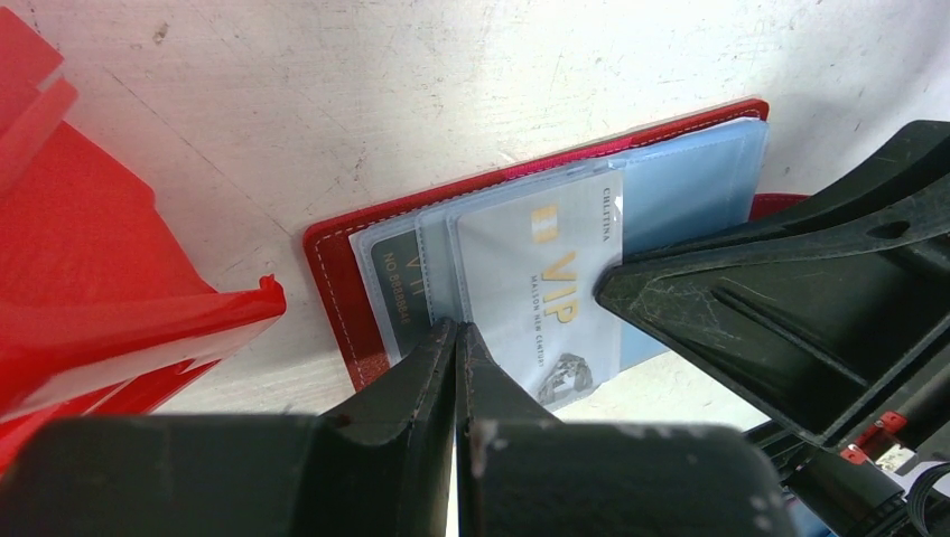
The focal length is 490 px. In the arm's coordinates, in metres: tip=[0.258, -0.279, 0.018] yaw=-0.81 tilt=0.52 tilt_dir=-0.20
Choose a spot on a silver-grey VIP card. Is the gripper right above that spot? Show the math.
Silver-grey VIP card: pixel (539, 241)
Where the gripper would land: (441, 308)
Gap right in the picture ~ 0.030 m
Gap up in the picture ~ 0.023 m
Picture right, in the arm's axes = (cos(yaw), sin(yaw)) = (cos(-0.81), sin(-0.81)) = (0.689, -0.724)
Picture up, in the arm's axes = (-sin(yaw), cos(yaw)) = (0.724, 0.689)
Move = gap right * picture right + gap up * picture up = 0.030 * (0.689, -0.724) + 0.023 * (0.724, 0.689) = (0.037, -0.006) m
Goal = tip + move = (0.258, -0.279) + (0.037, -0.006) = (0.295, -0.285) m
Length of the move = sqrt(0.037**2 + (-0.006)**2) = 0.037 m
Lined up (within 0.02 m)? 0.037 >= 0.02, so no
